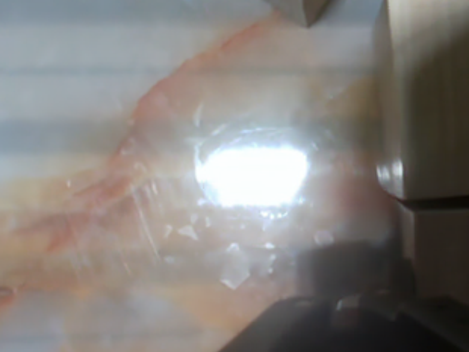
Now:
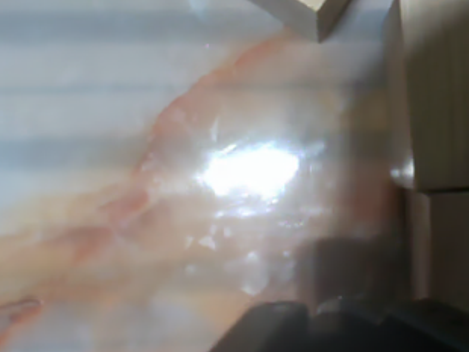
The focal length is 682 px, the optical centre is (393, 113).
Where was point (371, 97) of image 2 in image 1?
[360, 85]
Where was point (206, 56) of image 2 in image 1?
[190, 40]
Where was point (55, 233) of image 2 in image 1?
[30, 220]
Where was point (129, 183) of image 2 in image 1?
[107, 169]
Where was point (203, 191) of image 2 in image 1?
[184, 178]
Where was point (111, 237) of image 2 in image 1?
[87, 225]
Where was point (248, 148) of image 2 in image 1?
[232, 136]
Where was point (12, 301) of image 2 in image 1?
out of view
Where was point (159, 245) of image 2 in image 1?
[138, 234]
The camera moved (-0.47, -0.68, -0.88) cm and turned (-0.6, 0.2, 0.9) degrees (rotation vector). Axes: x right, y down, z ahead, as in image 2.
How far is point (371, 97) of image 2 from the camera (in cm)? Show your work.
Same point in image 1: (360, 85)
Lens distortion: small
Without the rotation = (360, 85) rotated by (0.6, -0.2, -0.9) degrees = (357, 78)
Disparity in y = 78 - 97 = -19 px
Pixels from centre = 78 - 113 = -35 px
Depth = (focal length × move down - pixels from centre × move ahead) / disparity = (682 × (-0.68) - (-35) × (-0.88)) / (-19) = (-463.76 - 30.8) / (-19) = -494.56 / (-19) = 26.0 cm
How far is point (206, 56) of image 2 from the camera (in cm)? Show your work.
Same point in image 1: (190, 40)
Lens distortion: small
Without the rotation = (190, 40) rotated by (0.6, -0.2, -0.9) degrees = (186, 36)
Disparity in x = 186 - 206 = -20 px
Pixels from centre = 186 - 393 = -207 px
Depth = (focal length × move right - pixels from centre × move ahead) / disparity = (682 × (-0.47) - (-207) × (-0.88)) / (-20) = (-320.54 - 182.16) / (-20) = -502.7 / (-20) = 25.1 cm
